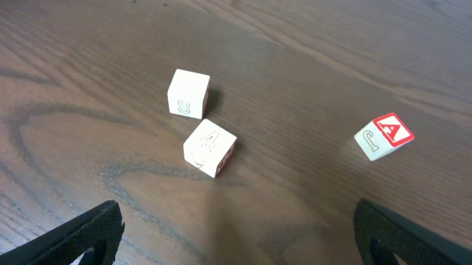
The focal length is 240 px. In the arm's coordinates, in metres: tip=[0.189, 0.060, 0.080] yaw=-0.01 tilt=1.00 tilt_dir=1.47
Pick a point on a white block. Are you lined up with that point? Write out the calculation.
White block: at (187, 93)
Spot straight below the gripper: (216, 246)
Offset right in the picture ~ -0.031 m
Offset up in the picture ~ 0.111 m
Picture right, in the arm's axes = (cos(yaw), sin(yaw)) = (cos(-0.01), sin(-0.01)) = (1.000, -0.010)
Picture up, in the arm's axes = (-sin(yaw), cos(yaw)) = (0.010, 1.000)
Move = offset right * picture right + offset up * picture up = -0.031 * (1.000, -0.010) + 0.111 * (0.010, 1.000) = (-0.030, 0.111) m
Target = tip + move = (0.189, 0.060) + (-0.030, 0.111) = (0.159, 0.171) m
Distance to move = sqrt((-0.030)**2 + 0.111**2) = 0.115 m
Lined up (within 0.02 m)? 0.115 >= 0.02, so no
